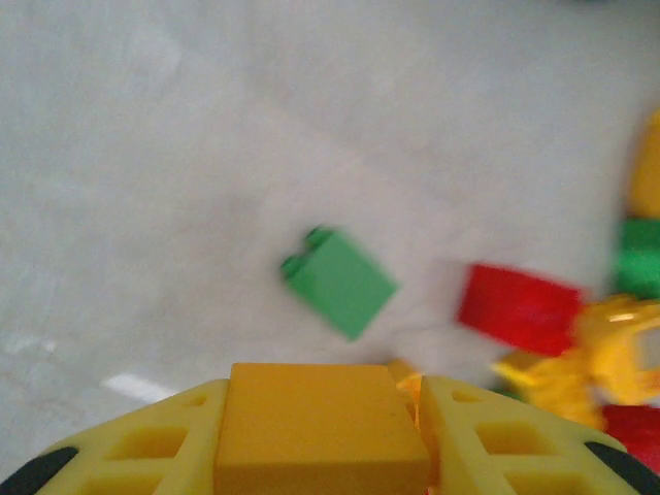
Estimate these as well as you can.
I need the width of the green brick at pixel (347,288). Use a full sentence. The width across the green brick at pixel (347,288) works out to 39 mm.
Can you tell whether the red block at pixel (514,306) is broader than 68 mm? True or false? false
the green brick at pixel (347,288) vs the yellow brick at pixel (310,428), which is further away
Use a full sentence. Ranking the green brick at pixel (347,288) and the yellow brick at pixel (310,428) by depth, the farther comes out as the green brick.
